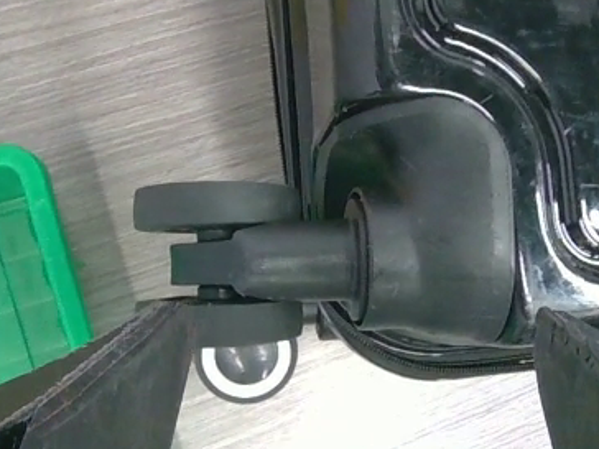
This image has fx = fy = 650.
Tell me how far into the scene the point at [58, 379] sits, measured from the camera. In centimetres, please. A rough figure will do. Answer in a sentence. In this image, the depth of the point at [58, 379] is roughly 10 centimetres.
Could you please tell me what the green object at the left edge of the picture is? A green plastic basket or tray
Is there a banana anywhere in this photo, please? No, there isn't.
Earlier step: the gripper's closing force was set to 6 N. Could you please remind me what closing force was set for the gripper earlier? 6 N
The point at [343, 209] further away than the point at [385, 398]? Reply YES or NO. NO
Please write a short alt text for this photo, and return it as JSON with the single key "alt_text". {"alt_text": "Close-up of a black twin-wheel caster on the corner of a glossy black suitcase, with gripper fingers at the lower edges of the view."}
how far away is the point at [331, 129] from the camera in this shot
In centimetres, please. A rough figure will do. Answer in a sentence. The distance from the camera to the point at [331, 129] is 21 centimetres.
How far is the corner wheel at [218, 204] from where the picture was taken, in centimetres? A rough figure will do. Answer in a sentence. The depth of the corner wheel at [218, 204] is 19 centimetres.
